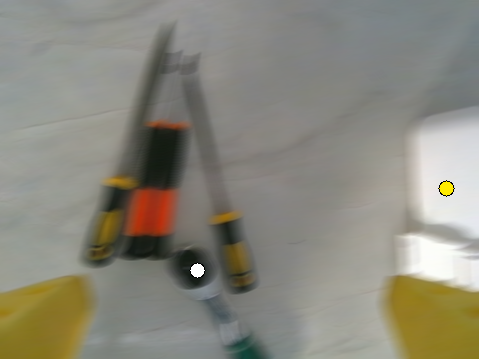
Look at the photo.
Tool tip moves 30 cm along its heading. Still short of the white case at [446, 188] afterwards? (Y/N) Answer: N
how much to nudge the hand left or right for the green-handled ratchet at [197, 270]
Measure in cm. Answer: 2.7 cm to the left
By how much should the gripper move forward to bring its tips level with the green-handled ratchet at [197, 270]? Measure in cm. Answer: 8.8 cm
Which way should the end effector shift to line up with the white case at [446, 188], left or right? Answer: Right
